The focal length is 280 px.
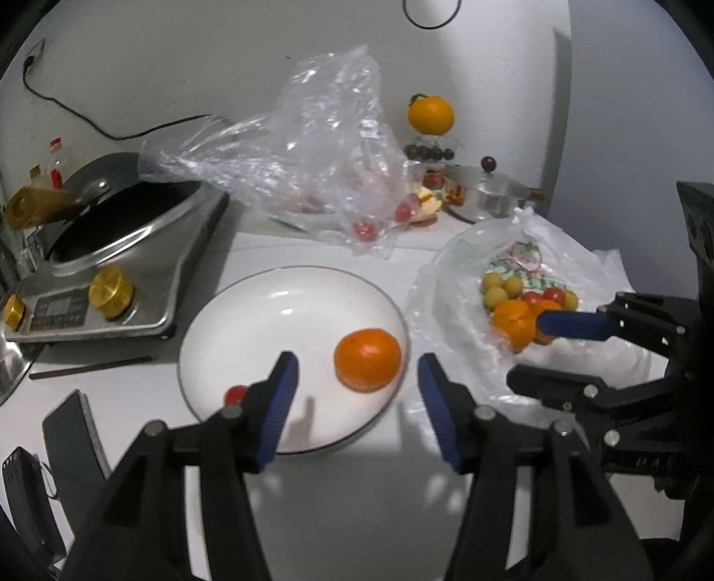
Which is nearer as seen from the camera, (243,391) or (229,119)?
(243,391)

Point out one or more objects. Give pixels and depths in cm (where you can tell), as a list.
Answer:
- wok [118, 251]: 20.4 cm
- phone [68, 432]
- crumpled clear bag [312, 170]
- stand [436, 143]: 51.3 cm
- steel pot lid [487, 178]: 40.4 cm
- orange [368, 353]: 17.1 cm

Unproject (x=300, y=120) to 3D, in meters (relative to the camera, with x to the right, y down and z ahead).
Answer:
(-0.062, -0.186, 0.258)

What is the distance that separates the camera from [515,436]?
0.212 ft

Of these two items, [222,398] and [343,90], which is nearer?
[222,398]

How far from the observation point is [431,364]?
106 millimetres

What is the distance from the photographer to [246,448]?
2.53 inches

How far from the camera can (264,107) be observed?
18.50 inches

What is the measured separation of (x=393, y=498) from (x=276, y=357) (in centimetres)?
14.0

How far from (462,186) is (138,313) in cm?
44.9

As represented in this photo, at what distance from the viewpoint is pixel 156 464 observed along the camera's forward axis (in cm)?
4.8

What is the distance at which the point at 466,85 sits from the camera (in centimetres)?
53.0

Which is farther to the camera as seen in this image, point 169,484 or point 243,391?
point 243,391

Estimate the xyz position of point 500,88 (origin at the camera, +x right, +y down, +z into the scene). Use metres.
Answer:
(0.407, -0.569, 0.544)

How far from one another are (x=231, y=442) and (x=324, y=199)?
0.318 metres

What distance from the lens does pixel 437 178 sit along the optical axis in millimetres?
500

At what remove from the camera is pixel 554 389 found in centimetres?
9.9

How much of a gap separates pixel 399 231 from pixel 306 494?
0.336m
